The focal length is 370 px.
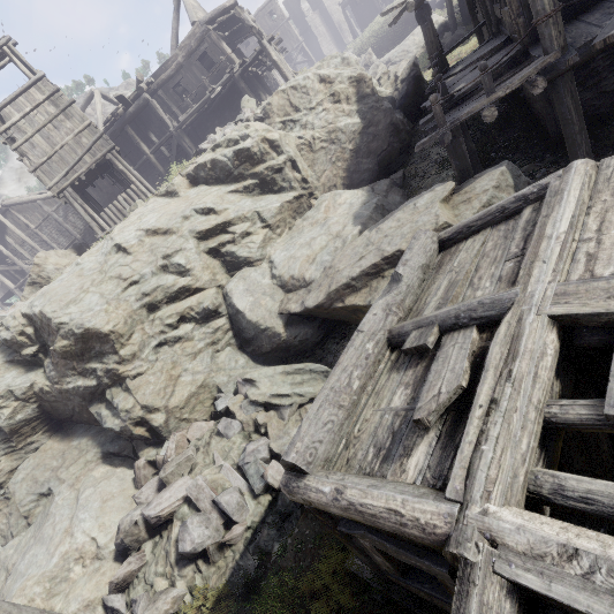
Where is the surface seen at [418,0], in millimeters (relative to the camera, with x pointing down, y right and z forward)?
(-10598, 3843, 13822)

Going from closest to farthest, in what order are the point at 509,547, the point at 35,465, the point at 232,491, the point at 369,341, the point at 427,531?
1. the point at 509,547
2. the point at 427,531
3. the point at 369,341
4. the point at 232,491
5. the point at 35,465

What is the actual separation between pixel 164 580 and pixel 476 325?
832 cm

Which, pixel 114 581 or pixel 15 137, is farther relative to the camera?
pixel 15 137

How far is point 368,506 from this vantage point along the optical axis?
10.3 feet

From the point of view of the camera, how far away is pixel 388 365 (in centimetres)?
485

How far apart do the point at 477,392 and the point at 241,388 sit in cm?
806

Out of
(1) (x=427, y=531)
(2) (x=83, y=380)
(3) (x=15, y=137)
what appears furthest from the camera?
(3) (x=15, y=137)

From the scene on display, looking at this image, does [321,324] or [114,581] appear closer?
[114,581]

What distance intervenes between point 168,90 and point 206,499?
82.0ft

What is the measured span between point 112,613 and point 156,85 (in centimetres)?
2685

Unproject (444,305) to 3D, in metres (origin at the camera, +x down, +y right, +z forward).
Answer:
(0.00, 1.69, 4.68)

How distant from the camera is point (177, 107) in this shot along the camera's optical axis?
22481 millimetres

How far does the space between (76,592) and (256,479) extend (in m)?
5.40

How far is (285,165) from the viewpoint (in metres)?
14.4

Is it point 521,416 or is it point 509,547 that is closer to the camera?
point 509,547

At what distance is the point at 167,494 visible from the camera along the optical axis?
8.35 meters

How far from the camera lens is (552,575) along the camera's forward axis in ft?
6.60

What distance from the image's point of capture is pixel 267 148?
561 inches

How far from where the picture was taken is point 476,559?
2253 mm

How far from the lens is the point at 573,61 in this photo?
8.10 metres

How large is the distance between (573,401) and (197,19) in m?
29.2

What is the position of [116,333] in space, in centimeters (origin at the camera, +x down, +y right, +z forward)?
(80, -554, 1043)
